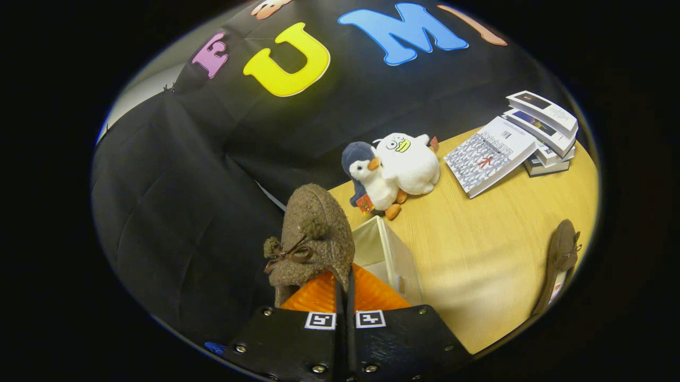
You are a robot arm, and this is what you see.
Compute the depth of the surface at (355, 162) in camera coordinates.
a) 397 mm
b) 210 mm
c) 748 mm

a

Of the bench at (478, 254) and the surface at (469, 204), which one is farther from the camera?
a) the bench at (478, 254)
b) the surface at (469, 204)

b

What's the distance from my viewpoint to the open storage box at (390, 254)?
a) 228 mm
b) 118 mm
c) 440 mm

a

How far apart, point to point, are the bench at (478, 254) and the open storage box at (390, 254)?
a) 216 mm
b) 436 mm

a

distance from camera to the surface at (384, 211)?
a) 477 mm
b) 996 mm
c) 689 mm
d) 1439 mm

a

